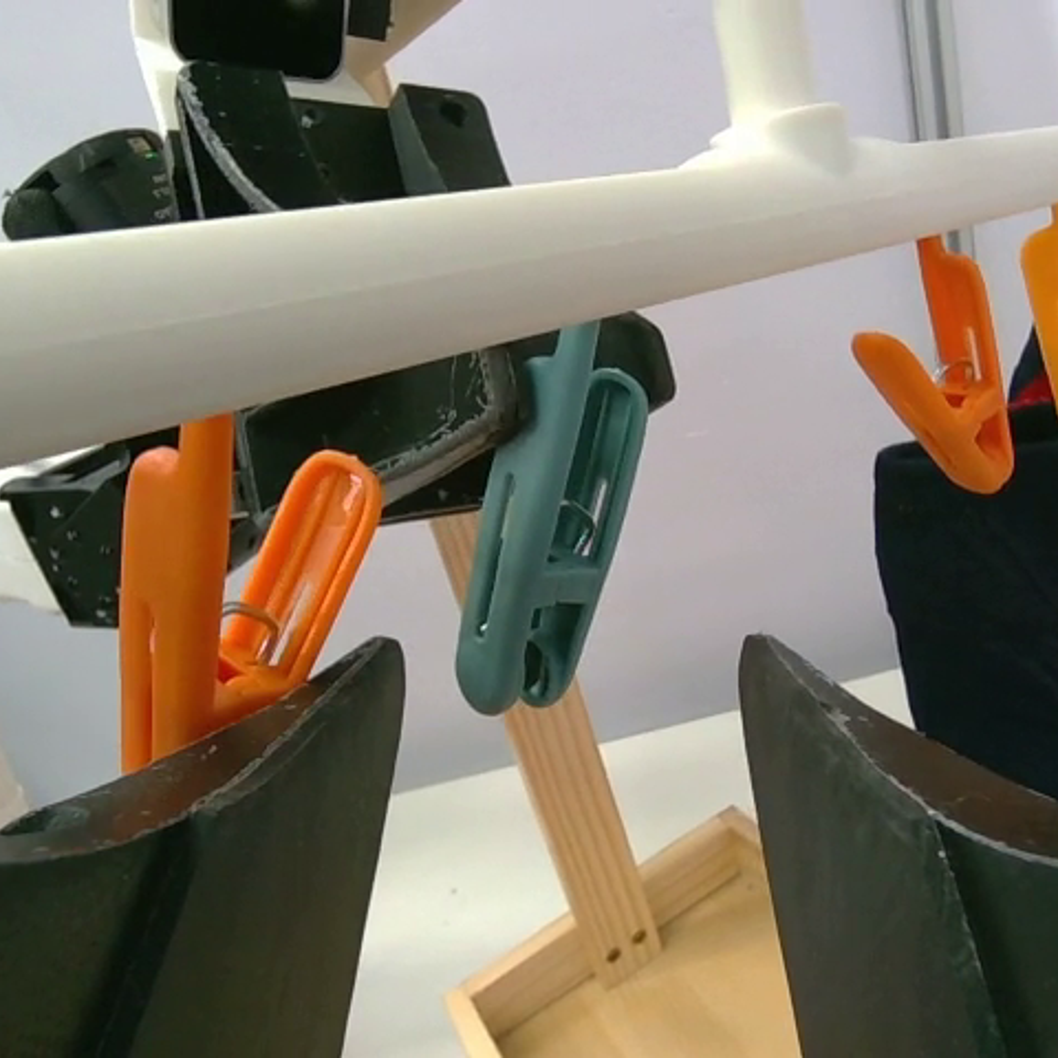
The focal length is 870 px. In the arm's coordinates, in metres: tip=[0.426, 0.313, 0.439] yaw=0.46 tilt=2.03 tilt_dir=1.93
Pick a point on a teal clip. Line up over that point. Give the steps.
Teal clip: at (560, 479)
Where the gripper would land: (571, 653)
Error right in the image ≈ 0.007 m
Error up in the image ≈ -0.009 m (measured in the arm's xy plane; from this camera angle, the point appears above the landing spot)
Image right, in the arm's axes = (cos(yaw), sin(yaw)) = (cos(0.46), sin(0.46)) = (0.896, 0.444)
Image up, in the arm's axes = (-sin(yaw), cos(yaw)) = (-0.444, 0.896)
Move = error right × image right + error up × image up = 0.007 × (0.896, 0.444) + (-0.009) × (-0.444, 0.896) = (0.010, -0.005) m
Goal = tip + move = (0.426, 0.313) + (0.010, -0.005) = (0.436, 0.308) m
Distance to move = √(0.010² + (-0.005)²) = 0.011 m
Already lined up (within 0.02 m)? 0.011 < 0.02, so yes
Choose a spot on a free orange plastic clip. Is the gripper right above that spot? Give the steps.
Free orange plastic clip: at (192, 677)
Where the gripper would land: (571, 653)
Error right in the image ≈ -0.041 m
Error up in the image ≈ -0.038 m
Image right, in the arm's axes = (cos(yaw), sin(yaw)) = (cos(0.46), sin(0.46)) = (0.896, 0.444)
Image up, in the arm's axes = (-sin(yaw), cos(yaw)) = (-0.444, 0.896)
Move = error right × image right + error up × image up = -0.041 × (0.896, 0.444) + (-0.038) × (-0.444, 0.896) = (-0.020, -0.052) m
Goal = tip + move = (0.426, 0.313) + (-0.020, -0.052) = (0.406, 0.261) m
Distance to move = √((-0.020)² + (-0.052)²) = 0.056 m
Lined up (within 0.02 m)? 0.056 ≥ 0.02, so no
